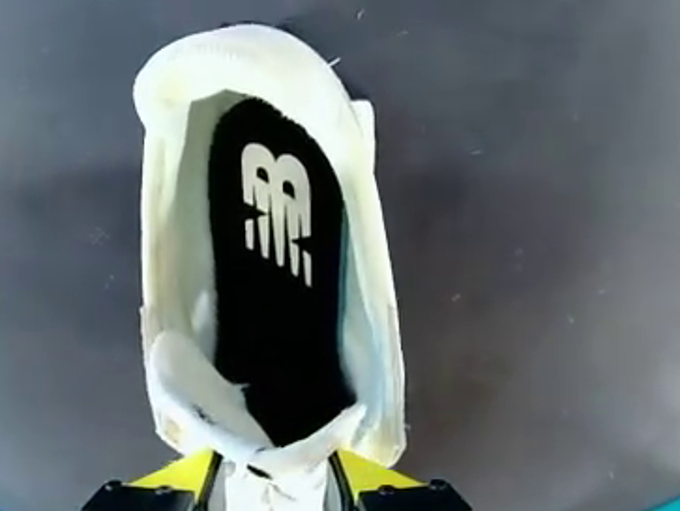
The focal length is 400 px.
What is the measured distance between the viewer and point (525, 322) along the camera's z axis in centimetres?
22.2

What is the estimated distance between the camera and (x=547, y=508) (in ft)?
0.864

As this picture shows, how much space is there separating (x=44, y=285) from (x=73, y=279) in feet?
0.085

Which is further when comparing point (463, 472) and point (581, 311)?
point (463, 472)

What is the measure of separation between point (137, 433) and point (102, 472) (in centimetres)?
6.5

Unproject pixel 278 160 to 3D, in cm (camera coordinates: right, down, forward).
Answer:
(-2.3, -3.8, 15.2)

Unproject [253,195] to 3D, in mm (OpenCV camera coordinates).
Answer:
(-34, -25, 157)

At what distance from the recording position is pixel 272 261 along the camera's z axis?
0.541 ft

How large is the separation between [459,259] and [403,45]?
117 mm

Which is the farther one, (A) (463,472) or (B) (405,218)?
(A) (463,472)

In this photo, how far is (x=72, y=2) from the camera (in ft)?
0.534

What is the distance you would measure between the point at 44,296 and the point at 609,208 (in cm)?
36.5

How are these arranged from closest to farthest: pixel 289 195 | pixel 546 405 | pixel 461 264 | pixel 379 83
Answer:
pixel 289 195 < pixel 379 83 < pixel 461 264 < pixel 546 405

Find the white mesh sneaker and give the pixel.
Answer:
[173,216]

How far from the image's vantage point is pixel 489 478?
0.248 meters

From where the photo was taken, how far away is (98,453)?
0.745ft

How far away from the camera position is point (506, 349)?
0.738 ft

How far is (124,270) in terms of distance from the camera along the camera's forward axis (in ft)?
0.658

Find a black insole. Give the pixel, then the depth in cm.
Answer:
(278,292), 16.9 cm
